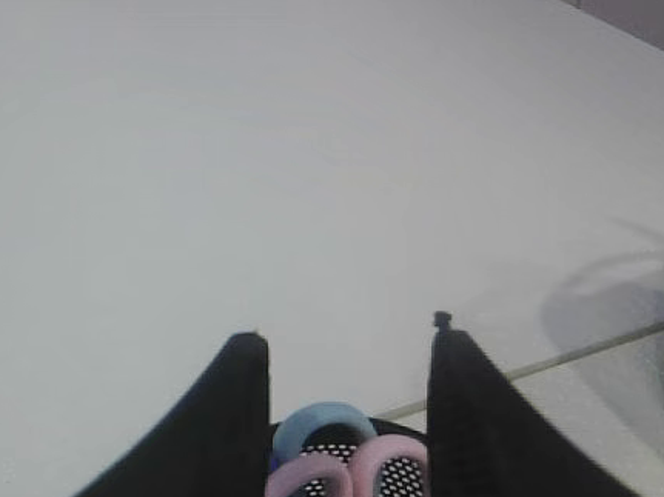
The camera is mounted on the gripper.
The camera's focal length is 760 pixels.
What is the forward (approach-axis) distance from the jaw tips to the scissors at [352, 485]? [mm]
21 millimetres

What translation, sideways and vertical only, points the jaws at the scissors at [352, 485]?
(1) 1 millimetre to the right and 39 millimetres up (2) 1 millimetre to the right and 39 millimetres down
2

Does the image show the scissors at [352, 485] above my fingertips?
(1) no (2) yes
1

